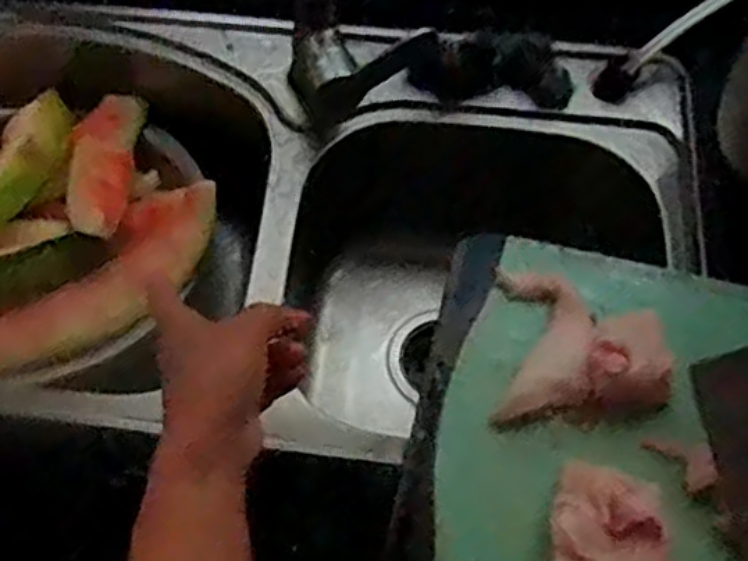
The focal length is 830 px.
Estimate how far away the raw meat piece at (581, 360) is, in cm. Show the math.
Edge pixels: (499, 400), (669, 399)
Real size: about 12.0 cm
Size in the image = sqrt((669 - 499)^2 + (400 - 399)^2) = 170 px
Distance = focal length * real size / size in the image = 830 * 12.0 / 170 = 58.6 cm
